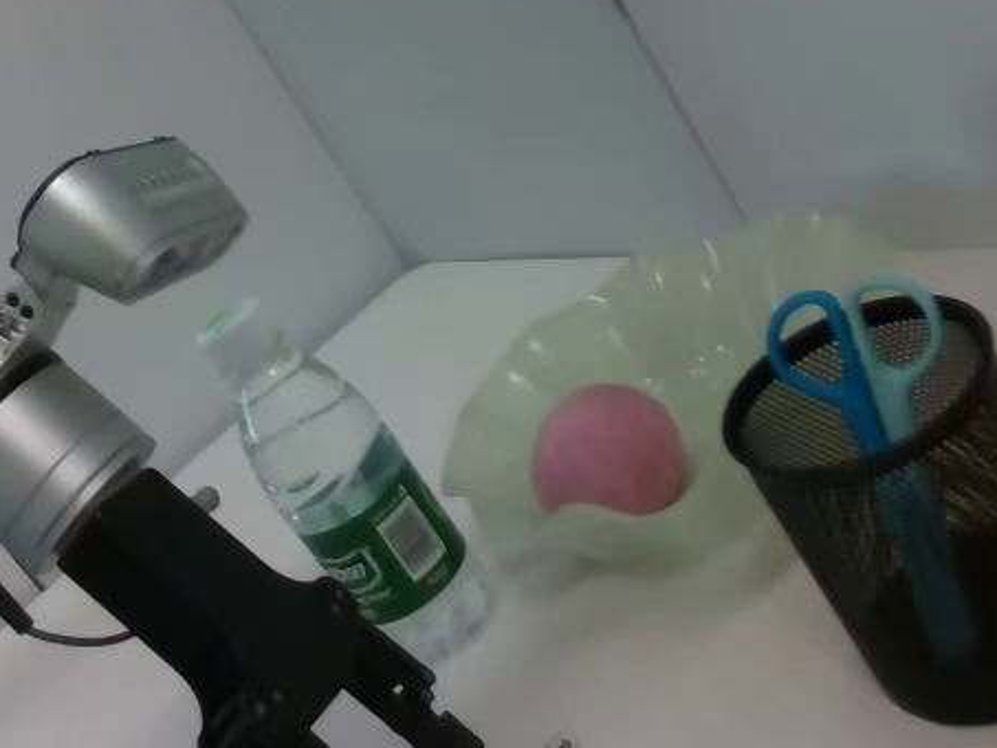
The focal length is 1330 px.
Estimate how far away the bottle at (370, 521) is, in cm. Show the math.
True size: about 17.9 cm
Endpoints: (220, 315), (461, 646)
Size in the image = sqrt((461 - 220)^2 + (646 - 315)^2) = 409 px
Depth = focal length * true size / size in the image = 1330 * 17.9 / 409 = 58.2 cm
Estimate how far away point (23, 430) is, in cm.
45.5
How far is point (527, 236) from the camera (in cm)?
92.5
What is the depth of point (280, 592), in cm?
43.6
